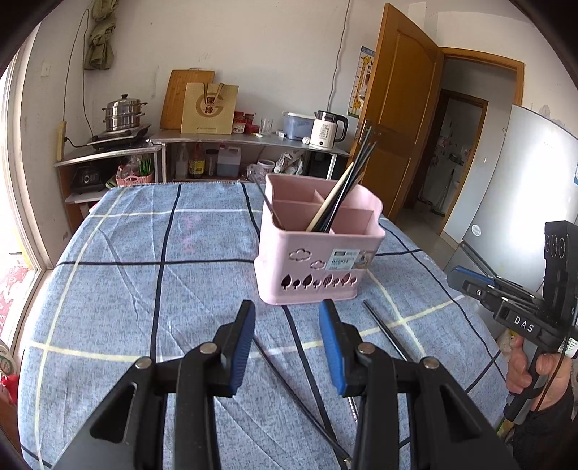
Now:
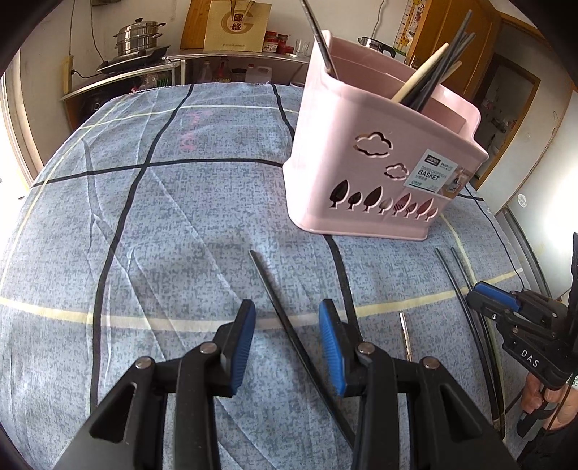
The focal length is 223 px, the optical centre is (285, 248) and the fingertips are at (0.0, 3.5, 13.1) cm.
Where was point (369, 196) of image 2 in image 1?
[304, 280]
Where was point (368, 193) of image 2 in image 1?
[304, 279]
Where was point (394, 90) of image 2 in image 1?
[312, 215]
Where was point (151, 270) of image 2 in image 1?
[185, 331]
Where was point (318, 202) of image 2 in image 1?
[275, 287]
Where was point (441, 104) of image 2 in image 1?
[350, 209]
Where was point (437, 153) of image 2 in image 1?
[341, 249]
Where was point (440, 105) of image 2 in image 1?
[350, 209]
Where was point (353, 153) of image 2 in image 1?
[289, 261]
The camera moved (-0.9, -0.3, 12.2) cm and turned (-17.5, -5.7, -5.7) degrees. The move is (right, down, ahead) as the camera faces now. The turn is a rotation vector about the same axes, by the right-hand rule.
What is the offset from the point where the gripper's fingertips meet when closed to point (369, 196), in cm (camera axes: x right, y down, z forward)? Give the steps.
Same point in image 1: (304, 280)
Lens distortion: too large to triangulate
Depth: about 15.0 cm
Right of the camera: about 6.1 cm
Down from the camera: about -3.8 cm
Offset = (right, down, depth) - fingertips = (6.1, -3.8, 15.0) - (0.0, 3.5, 13.1) = (6.1, -7.3, 1.9) cm
Would closing now pinch that exact spot? no
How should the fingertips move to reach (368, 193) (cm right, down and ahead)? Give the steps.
Same point in image 1: (304, 279)
Lens distortion: too large to triangulate
Depth: about 14.7 cm
Right of the camera: about 5.9 cm
Down from the camera: about -3.9 cm
Offset = (right, down, depth) - fingertips = (5.9, -3.9, 14.7) - (0.0, 3.5, 13.1) = (5.9, -7.4, 1.6) cm
Would closing now pinch that exact spot? no
